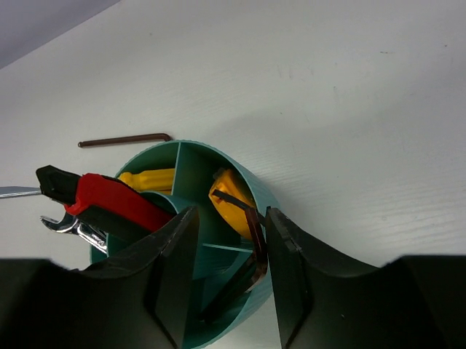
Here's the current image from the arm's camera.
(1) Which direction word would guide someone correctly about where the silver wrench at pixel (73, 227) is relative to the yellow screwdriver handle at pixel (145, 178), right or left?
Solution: left
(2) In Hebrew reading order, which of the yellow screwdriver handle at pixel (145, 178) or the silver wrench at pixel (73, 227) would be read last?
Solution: the silver wrench
